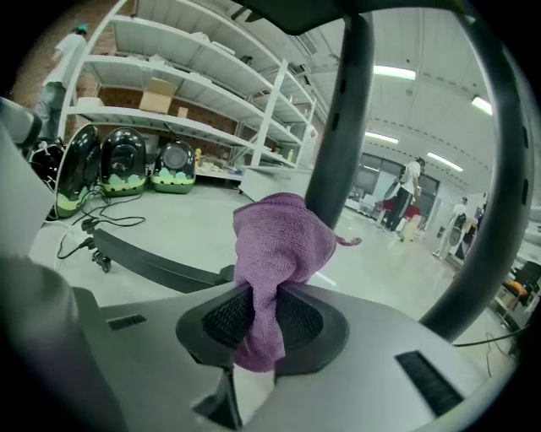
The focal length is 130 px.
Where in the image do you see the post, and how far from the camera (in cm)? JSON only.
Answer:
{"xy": [343, 126], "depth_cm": 10.6}

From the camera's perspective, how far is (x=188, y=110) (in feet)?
3.946

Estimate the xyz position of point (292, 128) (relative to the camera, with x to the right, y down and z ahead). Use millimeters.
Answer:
(485, -1735, 2190)

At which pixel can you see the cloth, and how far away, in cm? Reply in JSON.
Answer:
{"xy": [275, 245], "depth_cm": 9.7}

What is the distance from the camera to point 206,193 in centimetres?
109.6

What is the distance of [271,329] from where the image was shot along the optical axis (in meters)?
0.091

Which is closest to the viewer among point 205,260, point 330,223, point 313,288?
point 313,288

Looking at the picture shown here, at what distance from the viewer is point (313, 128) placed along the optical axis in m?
2.207

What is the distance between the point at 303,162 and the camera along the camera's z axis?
2452 millimetres

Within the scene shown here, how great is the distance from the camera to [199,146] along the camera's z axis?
1.559 meters

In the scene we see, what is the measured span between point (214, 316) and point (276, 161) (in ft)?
7.835

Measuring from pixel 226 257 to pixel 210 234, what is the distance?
16.5 centimetres

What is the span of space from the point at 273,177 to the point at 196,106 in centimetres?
146.9

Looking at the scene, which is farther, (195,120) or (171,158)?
(195,120)

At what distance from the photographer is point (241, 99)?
1075mm

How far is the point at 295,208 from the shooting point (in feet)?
0.341

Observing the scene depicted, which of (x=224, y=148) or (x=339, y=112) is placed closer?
(x=339, y=112)

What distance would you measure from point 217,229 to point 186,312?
1.867 feet

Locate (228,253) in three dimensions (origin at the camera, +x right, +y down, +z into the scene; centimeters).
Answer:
(-14.4, 13.4, 44.5)
